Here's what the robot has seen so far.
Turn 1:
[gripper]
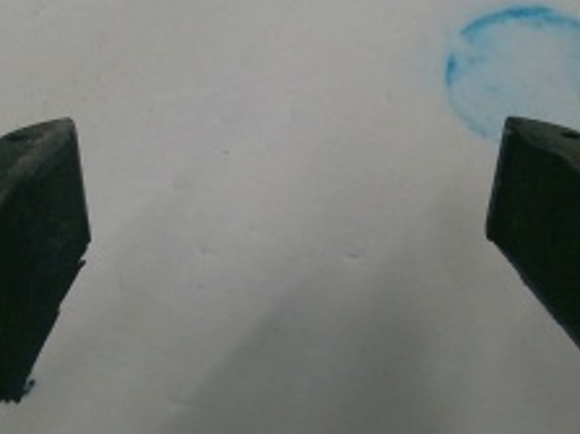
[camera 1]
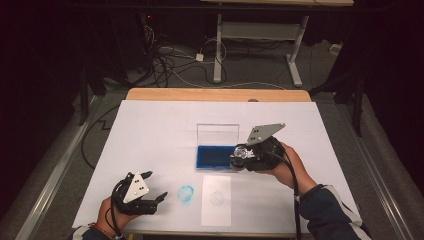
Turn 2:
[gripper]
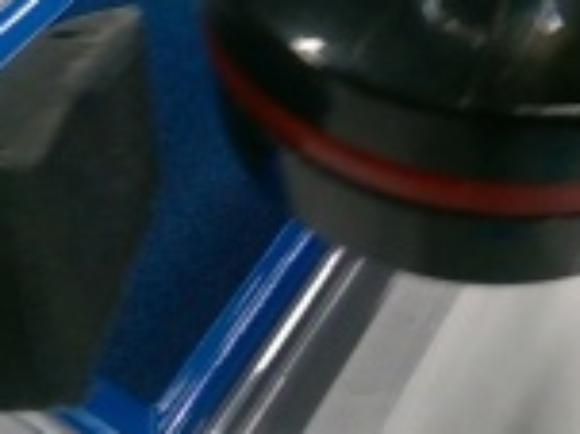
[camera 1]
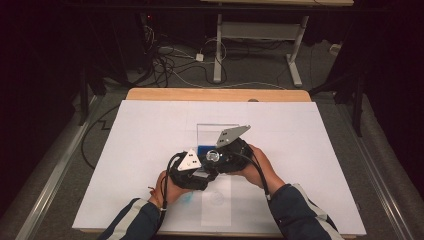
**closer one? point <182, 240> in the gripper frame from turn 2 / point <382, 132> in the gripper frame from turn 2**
It's point <382, 132> in the gripper frame from turn 2.

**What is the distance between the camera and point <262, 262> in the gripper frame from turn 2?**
Roughly 13.1 centimetres from the viewpoint.

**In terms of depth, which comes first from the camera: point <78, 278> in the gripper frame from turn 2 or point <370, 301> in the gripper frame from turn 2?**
Point <78, 278> in the gripper frame from turn 2 is nearer the lens.

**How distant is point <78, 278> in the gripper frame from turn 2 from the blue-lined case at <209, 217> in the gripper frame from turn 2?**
They're about 7.2 centimetres apart.

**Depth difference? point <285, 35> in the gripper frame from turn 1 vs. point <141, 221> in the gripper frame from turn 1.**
About 2.5 centimetres.

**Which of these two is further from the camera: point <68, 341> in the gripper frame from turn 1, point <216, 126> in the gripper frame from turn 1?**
Looks like point <216, 126> in the gripper frame from turn 1.

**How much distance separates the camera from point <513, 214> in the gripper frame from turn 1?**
Roughly 9.7 centimetres.

